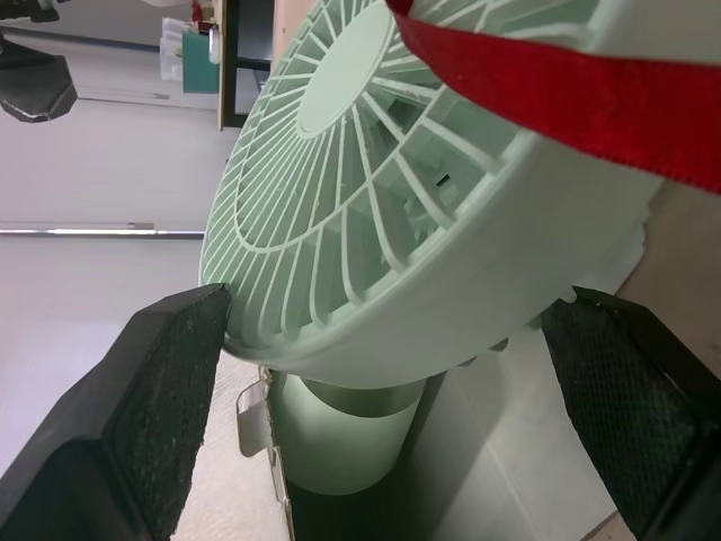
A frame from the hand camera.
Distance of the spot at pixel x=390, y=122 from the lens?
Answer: 8.2 cm
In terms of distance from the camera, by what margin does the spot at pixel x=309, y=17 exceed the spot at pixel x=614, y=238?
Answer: 7.9 cm
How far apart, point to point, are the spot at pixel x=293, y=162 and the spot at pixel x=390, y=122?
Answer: 4.1 cm
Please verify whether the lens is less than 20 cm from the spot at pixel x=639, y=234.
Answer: yes
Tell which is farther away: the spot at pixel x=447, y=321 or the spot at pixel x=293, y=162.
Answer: the spot at pixel x=293, y=162
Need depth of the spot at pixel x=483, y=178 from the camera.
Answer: 5.7 cm
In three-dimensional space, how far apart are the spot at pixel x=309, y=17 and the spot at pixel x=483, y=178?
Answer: 11.8 cm
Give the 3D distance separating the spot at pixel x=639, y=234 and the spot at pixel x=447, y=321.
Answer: 7.1 cm
